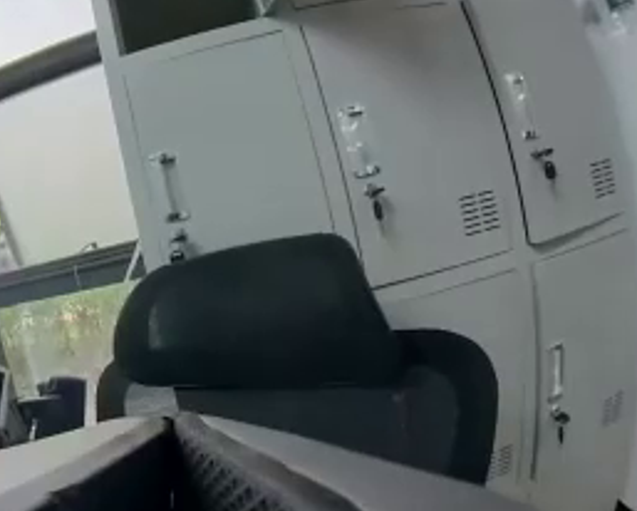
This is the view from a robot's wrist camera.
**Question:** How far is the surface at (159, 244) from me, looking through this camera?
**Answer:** The camera is 53.5 cm from the surface at (159, 244).

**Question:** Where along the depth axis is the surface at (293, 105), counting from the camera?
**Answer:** The camera is 56.6 cm from the surface at (293, 105).

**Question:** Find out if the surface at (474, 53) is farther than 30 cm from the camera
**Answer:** Yes.

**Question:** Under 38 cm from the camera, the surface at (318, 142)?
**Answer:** No.

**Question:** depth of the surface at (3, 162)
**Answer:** 114.4 cm.

